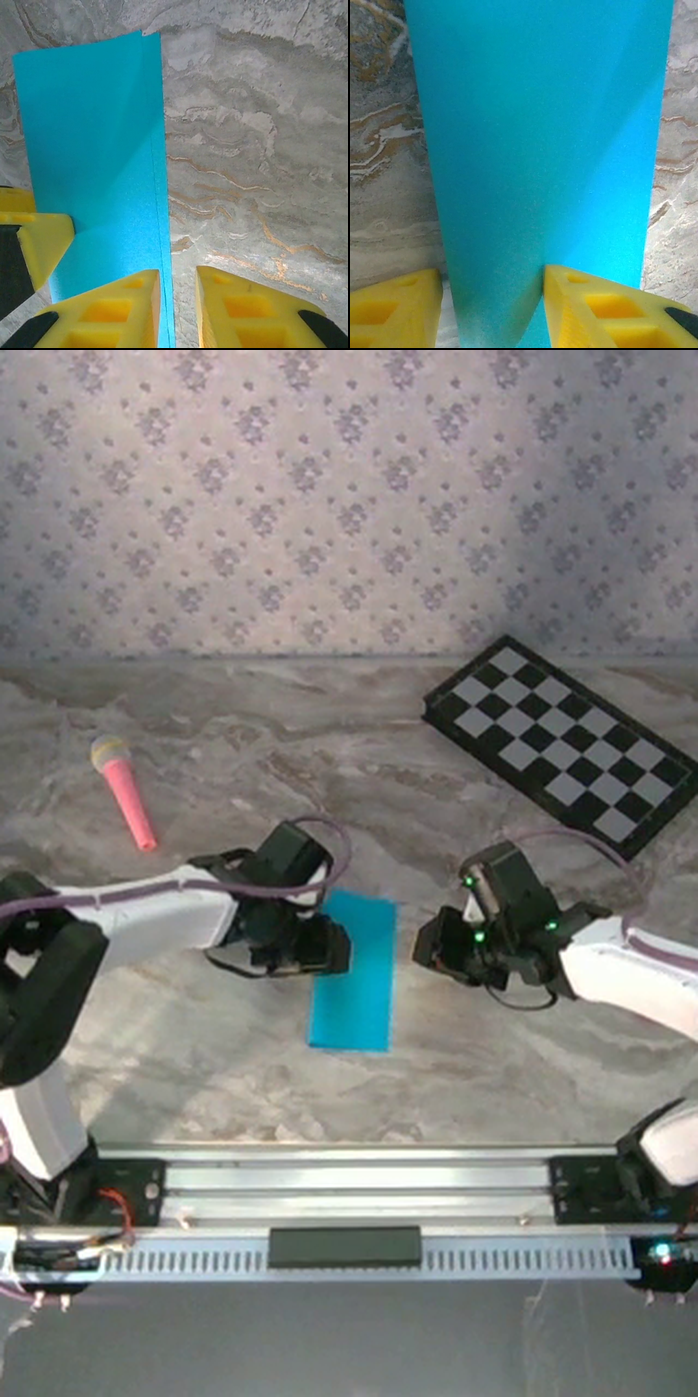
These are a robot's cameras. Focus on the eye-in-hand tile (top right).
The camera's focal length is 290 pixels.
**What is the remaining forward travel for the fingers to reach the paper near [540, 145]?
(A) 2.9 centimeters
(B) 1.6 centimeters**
(B) 1.6 centimeters

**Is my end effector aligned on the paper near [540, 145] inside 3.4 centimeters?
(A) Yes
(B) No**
(B) No

